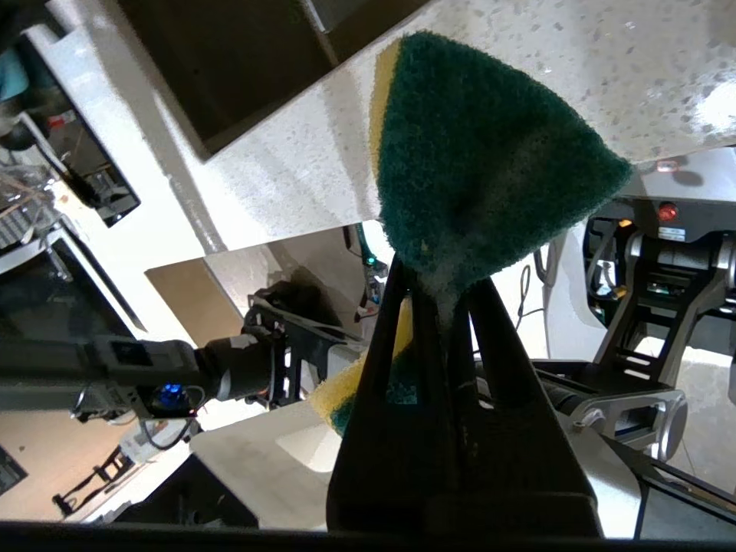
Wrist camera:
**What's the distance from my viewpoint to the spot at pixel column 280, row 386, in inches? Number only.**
27.6

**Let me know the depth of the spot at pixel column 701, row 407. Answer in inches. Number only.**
43.3

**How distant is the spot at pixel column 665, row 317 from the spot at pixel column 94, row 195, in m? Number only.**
1.094

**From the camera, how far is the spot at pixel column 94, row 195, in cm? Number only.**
96.2

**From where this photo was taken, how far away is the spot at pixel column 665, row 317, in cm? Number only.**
87.6

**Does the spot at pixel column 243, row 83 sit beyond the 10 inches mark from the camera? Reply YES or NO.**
YES

